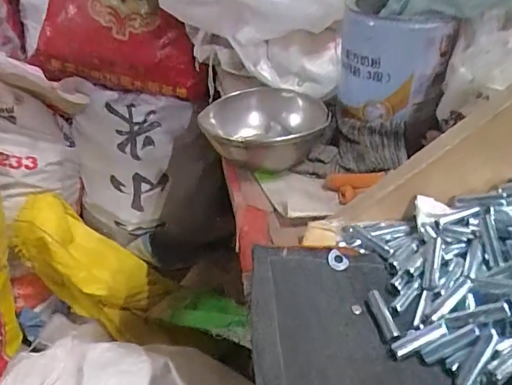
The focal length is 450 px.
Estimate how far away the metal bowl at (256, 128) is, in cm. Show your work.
Edges: (197, 117), (322, 134)
True span ≈ 15.5 cm
Span in pixels = sqrt((322 - 197)^2 + (134 - 117)^2) = 126 px
Distance = focal length * true span / span in pixels = 450 * 15.5 / 126 = 55.4 cm
